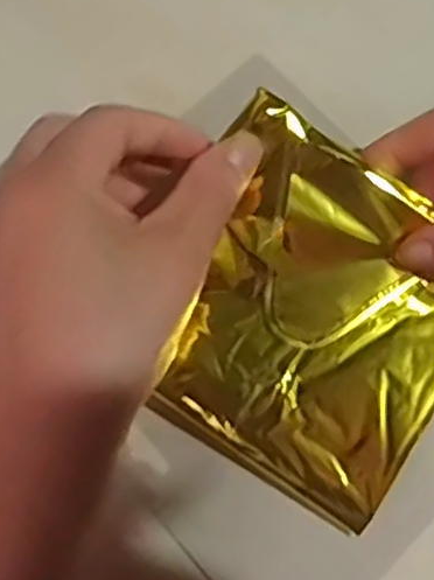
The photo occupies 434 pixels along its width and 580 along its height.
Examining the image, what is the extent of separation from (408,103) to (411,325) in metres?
0.105

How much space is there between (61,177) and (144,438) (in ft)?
0.387

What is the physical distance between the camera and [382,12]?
13.91 inches

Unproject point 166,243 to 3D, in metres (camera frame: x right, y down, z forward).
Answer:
(-0.016, -0.016, 0.259)

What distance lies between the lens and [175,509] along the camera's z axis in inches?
12.36

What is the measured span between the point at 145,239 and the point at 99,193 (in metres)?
0.021

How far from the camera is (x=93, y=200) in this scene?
0.252 m

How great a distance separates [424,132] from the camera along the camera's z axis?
0.949ft

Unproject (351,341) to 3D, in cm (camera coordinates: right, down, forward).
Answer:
(5.3, 2.0, 30.7)

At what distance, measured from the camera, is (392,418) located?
302 mm

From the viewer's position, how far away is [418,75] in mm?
344

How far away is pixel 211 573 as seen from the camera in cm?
30.8

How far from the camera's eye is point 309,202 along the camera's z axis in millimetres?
304

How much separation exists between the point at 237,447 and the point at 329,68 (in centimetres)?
17.2

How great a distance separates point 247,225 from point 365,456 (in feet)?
0.322

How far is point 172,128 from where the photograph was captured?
0.284 metres

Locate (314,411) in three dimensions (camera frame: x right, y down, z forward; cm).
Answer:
(3.8, 4.5, 30.3)
